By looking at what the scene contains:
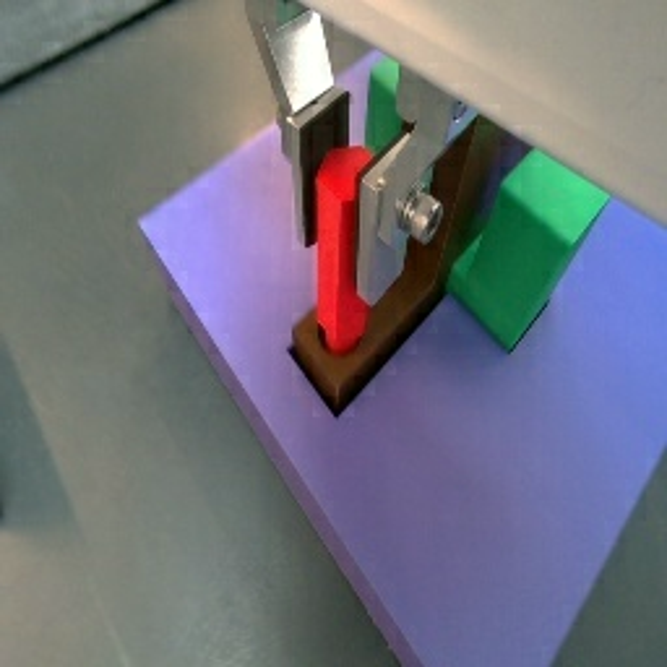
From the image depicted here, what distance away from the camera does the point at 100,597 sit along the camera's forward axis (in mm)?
193

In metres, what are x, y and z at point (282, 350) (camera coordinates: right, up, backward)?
(-0.020, -0.006, -0.185)

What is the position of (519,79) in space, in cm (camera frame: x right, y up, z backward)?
(3.0, 3.0, -6.3)

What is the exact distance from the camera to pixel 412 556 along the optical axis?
0.495 ft

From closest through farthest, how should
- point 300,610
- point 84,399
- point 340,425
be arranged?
1. point 340,425
2. point 300,610
3. point 84,399

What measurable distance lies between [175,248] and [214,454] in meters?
0.085

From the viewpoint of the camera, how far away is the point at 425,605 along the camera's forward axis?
14.4 centimetres

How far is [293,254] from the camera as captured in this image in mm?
207

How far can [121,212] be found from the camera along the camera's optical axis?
0.949ft

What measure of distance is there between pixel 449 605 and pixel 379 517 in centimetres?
3.3

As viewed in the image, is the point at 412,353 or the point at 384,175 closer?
the point at 384,175

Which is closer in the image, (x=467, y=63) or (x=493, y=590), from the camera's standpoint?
(x=467, y=63)

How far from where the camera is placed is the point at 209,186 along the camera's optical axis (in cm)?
22.5

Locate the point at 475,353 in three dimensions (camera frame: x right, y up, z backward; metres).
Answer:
(0.068, -0.007, -0.185)

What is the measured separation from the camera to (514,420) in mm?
172

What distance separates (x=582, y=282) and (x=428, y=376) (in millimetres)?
91

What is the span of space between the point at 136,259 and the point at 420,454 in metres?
0.211

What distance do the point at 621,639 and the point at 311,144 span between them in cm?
21.6

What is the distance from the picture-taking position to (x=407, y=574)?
0.488 ft

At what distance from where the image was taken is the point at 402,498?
0.159 meters

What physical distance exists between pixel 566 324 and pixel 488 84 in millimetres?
154

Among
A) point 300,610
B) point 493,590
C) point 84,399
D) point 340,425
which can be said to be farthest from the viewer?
point 84,399

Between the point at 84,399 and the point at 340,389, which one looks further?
the point at 84,399
